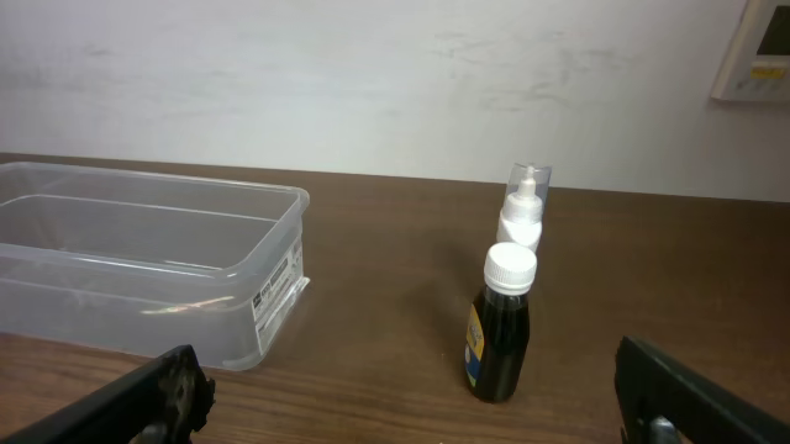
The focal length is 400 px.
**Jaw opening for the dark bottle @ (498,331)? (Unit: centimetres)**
3.7 centimetres

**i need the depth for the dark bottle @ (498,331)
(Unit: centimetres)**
25.1 centimetres

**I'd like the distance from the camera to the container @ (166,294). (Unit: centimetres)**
26.1 centimetres

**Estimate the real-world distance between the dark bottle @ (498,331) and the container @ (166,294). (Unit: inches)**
8.5 inches

